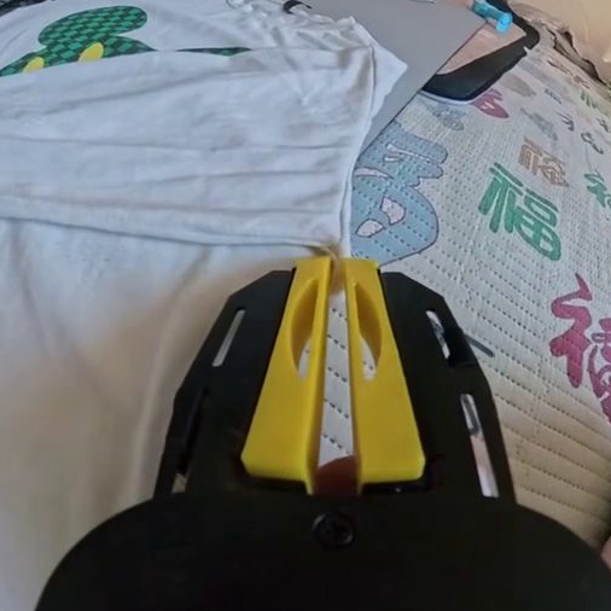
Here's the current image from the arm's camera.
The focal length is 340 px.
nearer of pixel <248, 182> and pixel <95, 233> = Pixel <95, 233>
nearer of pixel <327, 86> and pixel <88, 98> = Pixel <88, 98>
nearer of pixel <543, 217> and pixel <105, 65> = Pixel <105, 65>
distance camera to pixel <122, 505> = 13 centimeters
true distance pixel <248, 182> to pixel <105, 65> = 21 centimeters
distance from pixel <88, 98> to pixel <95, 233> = 14 centimeters
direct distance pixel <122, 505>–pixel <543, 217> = 42 centimeters
